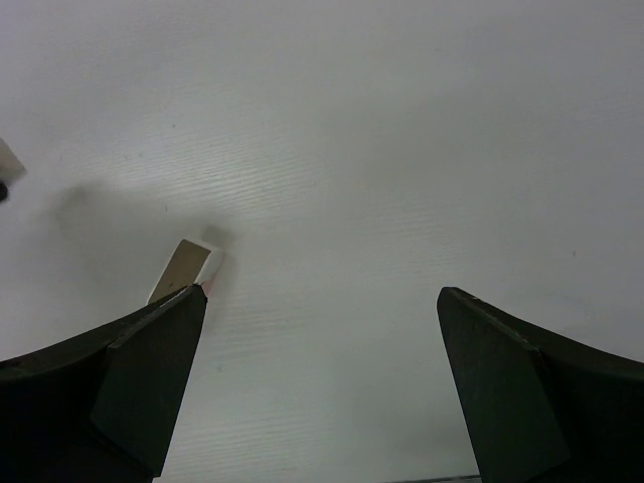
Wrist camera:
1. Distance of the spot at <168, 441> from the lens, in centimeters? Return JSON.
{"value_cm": 11.9}
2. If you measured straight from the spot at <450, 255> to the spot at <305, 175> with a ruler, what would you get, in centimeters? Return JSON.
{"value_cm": 12.2}
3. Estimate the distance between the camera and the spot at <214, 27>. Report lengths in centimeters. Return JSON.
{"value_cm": 32.1}
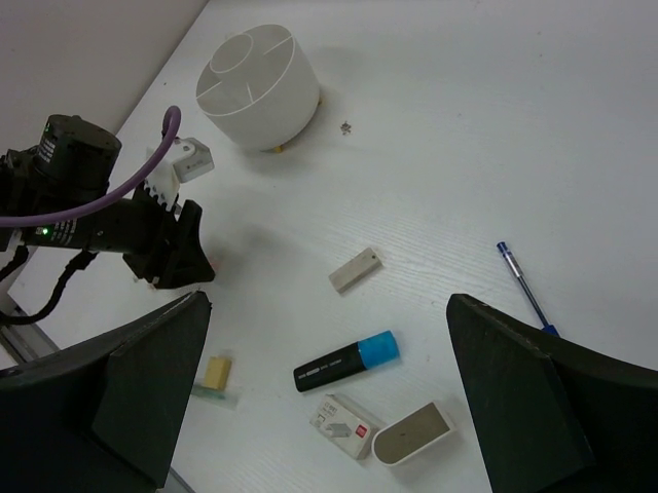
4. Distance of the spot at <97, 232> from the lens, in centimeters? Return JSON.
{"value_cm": 36.7}
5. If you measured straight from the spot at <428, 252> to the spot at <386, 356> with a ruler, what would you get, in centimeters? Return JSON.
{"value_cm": 11.1}
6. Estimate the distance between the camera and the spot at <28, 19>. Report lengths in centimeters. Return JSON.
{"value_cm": 61.8}
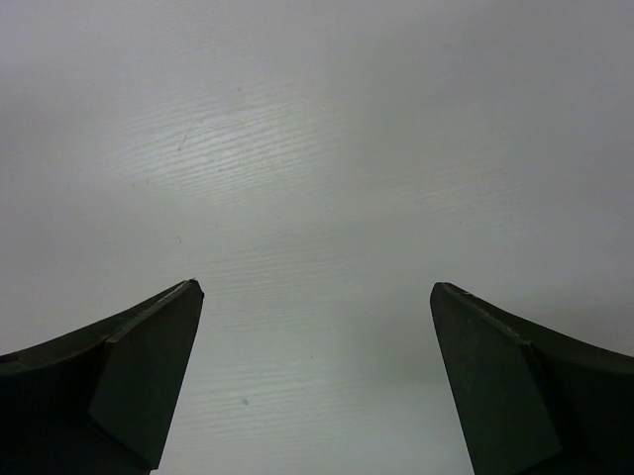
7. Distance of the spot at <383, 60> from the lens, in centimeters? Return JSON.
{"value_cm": 25.8}
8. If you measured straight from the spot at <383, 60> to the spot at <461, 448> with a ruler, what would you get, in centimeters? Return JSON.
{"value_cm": 26.6}
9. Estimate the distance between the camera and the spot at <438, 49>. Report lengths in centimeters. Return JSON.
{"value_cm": 25.1}
